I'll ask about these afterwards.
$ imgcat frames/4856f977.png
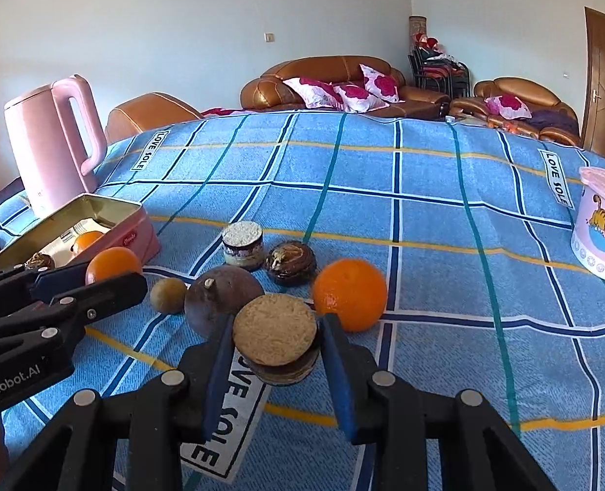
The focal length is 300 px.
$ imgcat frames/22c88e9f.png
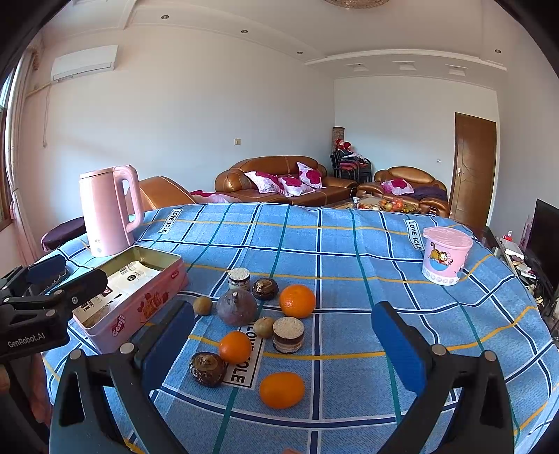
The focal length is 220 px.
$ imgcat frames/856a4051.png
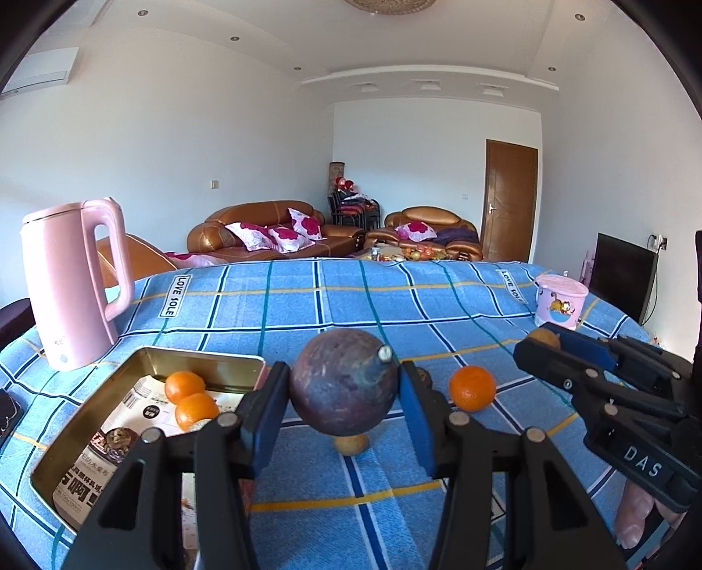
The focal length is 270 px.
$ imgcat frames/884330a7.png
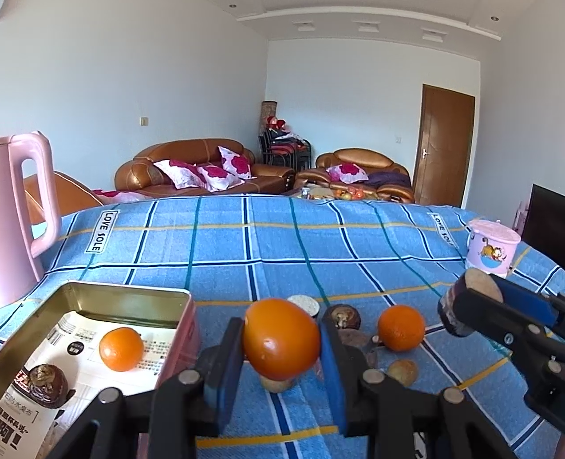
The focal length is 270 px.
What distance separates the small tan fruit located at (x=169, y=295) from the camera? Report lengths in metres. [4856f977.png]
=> 0.19 meters
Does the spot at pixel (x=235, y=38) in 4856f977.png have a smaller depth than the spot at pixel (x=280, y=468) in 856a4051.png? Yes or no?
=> no
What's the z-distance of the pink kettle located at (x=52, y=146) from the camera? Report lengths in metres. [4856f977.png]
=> 0.33 meters
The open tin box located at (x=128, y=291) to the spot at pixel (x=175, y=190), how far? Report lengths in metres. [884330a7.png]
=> 2.03 meters
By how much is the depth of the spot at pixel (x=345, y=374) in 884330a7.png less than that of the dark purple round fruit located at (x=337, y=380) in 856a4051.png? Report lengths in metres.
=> 0.02 meters
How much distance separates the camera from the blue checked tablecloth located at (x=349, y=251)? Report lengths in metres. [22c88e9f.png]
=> 0.42 meters
